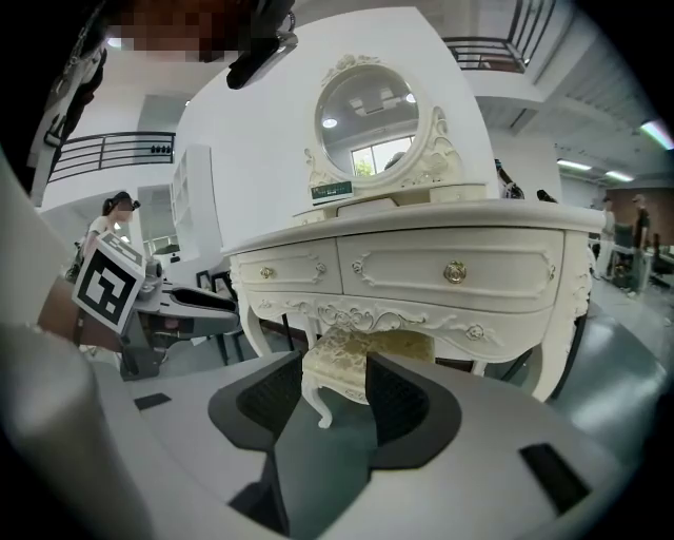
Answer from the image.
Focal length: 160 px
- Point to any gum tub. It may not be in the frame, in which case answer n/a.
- n/a
